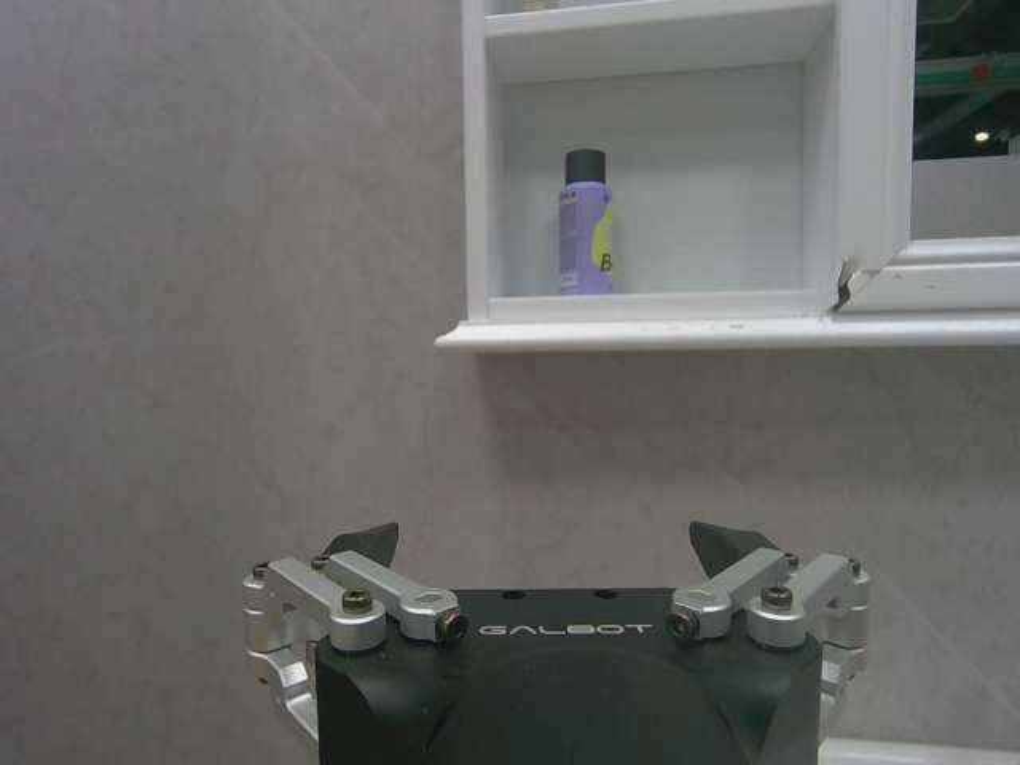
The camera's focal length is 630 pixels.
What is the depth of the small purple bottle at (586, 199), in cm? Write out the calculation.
Actual size ~ 11.9 cm
Opposite edges: (586, 149), (586, 294)
Size in the image = 294 - 149 = 145 px
Depth = focal length * actual size / size in the image = 630 * 11.9 / 145 = 51.7 cm
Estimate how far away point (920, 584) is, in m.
0.552
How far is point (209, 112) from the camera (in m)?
0.595
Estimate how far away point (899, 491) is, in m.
0.547
